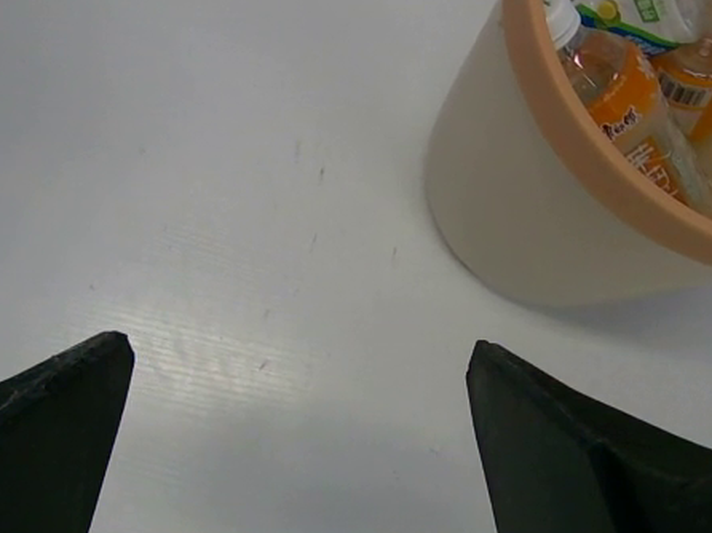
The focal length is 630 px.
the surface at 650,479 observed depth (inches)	2.8
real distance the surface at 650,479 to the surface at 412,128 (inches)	18.5
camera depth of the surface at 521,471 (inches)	4.5
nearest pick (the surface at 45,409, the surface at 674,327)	surface at 45,409
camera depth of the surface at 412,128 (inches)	20.5
